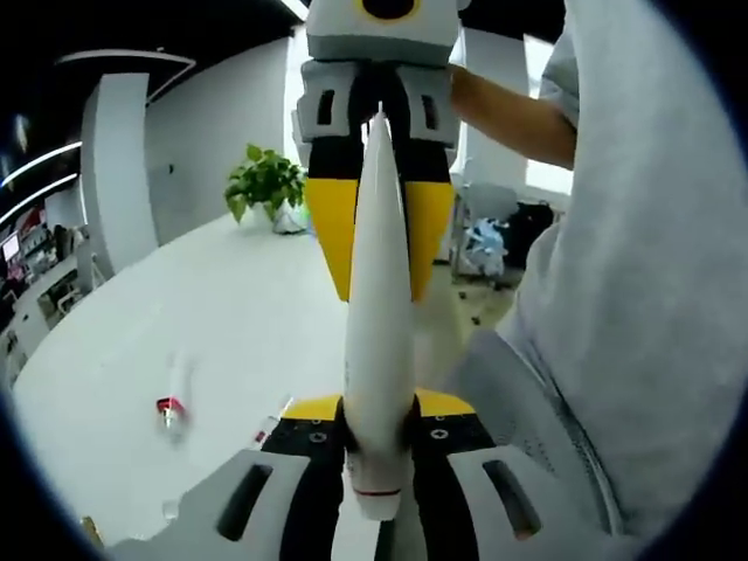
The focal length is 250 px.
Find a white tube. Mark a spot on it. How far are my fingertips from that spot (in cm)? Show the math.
Where the fingertips would meet: at (373, 376), depth ≈ 12.4 cm
White tube: at (380, 376), depth ≈ 7.7 cm
Ahead = object depth − fingertip depth = 7.7 − 12.4 = -4.7 cm
Right of the fingertips ≈ 0.3 cm
Down from the fingertips ≈ -1.9 cm
Total distance = √(ahead² + right² + down²) = √((-4.7)² + 0.3² + (-1.9)²) = 5.1 cm
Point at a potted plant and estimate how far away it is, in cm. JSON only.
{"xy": [265, 180], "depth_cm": 85.2}
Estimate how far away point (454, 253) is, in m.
2.159
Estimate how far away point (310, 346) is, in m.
0.382
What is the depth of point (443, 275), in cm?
226.7
